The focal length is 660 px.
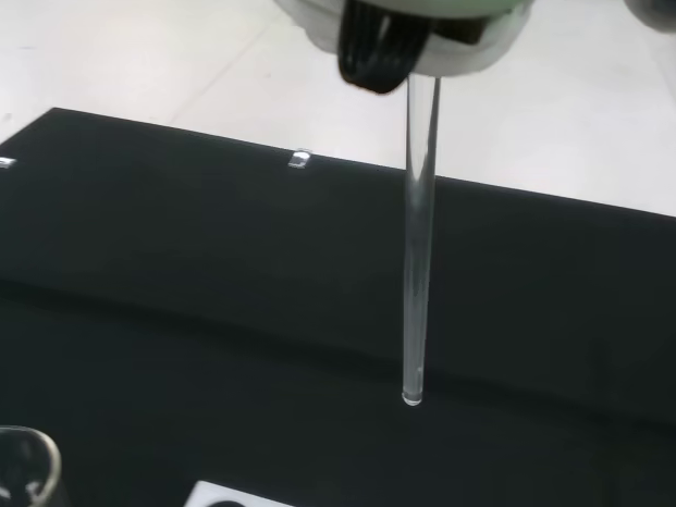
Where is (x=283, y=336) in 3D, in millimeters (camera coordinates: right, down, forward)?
(-47, 72, 576)

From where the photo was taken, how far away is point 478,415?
1.715 ft

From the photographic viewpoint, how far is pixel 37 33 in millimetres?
3051

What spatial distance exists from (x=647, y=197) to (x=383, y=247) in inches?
71.69

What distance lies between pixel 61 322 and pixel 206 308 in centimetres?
12.0

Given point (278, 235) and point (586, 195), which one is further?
point (586, 195)

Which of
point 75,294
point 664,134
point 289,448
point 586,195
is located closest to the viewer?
point 289,448

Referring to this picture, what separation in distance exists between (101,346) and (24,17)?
316.1cm

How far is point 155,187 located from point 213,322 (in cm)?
23.6

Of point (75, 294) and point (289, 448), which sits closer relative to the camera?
point (289, 448)

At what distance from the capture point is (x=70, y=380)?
1.707 ft

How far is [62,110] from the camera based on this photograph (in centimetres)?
88.8

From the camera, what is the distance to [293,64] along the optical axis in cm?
298.5

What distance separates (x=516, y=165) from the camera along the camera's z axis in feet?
7.387

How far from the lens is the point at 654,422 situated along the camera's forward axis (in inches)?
20.92

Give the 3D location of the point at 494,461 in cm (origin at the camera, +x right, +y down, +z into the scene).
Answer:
(11.5, 15.3, 48.9)

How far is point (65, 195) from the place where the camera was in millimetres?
726

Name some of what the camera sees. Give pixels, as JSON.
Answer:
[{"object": "rack", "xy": [242, 501]}, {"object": "rod", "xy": [418, 242]}]
